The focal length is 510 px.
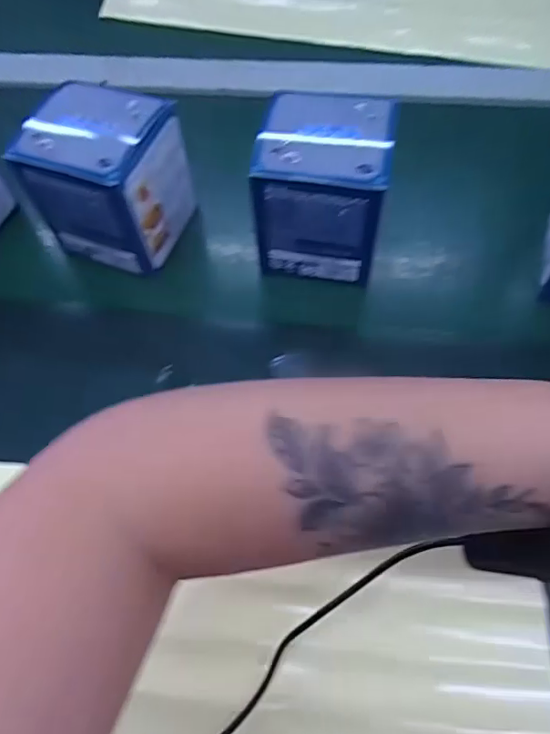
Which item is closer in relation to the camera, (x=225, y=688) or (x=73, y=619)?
(x=73, y=619)

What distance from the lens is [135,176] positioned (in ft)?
1.04

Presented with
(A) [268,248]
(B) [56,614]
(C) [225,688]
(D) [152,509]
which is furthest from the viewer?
(A) [268,248]

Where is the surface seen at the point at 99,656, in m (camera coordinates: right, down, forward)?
(-0.045, 0.074, 0.131)

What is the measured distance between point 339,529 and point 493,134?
364mm

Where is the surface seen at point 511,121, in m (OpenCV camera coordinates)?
(0.178, -0.185, 0.387)

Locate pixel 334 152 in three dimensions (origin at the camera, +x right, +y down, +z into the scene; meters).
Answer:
(0.035, -0.127, 0.303)

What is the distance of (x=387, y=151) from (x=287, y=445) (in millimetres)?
222

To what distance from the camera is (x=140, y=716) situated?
251 mm

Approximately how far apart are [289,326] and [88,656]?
0.967 feet

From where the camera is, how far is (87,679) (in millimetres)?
128

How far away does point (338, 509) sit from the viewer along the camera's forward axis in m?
0.15

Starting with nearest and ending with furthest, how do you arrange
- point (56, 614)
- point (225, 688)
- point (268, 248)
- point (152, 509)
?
point (56, 614), point (152, 509), point (225, 688), point (268, 248)

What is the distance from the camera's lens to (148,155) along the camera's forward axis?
32.5cm

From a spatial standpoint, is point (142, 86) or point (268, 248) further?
point (142, 86)

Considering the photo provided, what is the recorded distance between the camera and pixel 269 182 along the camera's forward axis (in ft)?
1.00

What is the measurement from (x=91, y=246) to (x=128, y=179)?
3.10 inches

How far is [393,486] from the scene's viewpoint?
144 millimetres

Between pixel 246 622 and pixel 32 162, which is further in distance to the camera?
pixel 32 162

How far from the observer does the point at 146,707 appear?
253mm

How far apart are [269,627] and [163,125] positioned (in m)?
0.31

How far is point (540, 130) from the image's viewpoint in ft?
1.25

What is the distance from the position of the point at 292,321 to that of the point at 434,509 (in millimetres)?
262
